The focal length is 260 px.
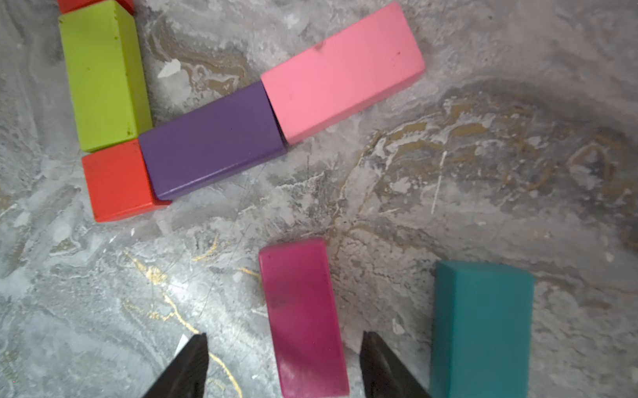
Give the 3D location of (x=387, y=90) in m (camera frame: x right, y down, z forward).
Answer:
(0.027, -0.041, 0.111)

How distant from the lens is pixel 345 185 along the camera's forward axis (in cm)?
12.3

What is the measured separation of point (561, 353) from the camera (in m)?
0.124

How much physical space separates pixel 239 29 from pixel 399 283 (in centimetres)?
13.3

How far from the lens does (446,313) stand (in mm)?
113

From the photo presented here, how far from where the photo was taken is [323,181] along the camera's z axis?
123 millimetres

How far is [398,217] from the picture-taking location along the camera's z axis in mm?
123

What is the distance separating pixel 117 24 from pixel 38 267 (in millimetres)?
124

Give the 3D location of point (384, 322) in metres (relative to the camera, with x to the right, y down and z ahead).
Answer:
(0.029, 0.052, 0.123)

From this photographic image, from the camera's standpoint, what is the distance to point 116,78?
10.7 centimetres

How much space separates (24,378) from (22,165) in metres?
0.108

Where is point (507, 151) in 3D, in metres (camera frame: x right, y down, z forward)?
(0.079, -0.019, 0.123)

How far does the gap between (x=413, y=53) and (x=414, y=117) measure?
0.081 ft

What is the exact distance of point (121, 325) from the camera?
123mm

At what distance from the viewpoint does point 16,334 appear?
12.3 cm

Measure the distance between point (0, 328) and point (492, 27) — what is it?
0.924 feet

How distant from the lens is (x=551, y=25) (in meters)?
0.122

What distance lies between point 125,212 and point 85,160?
0.029 metres
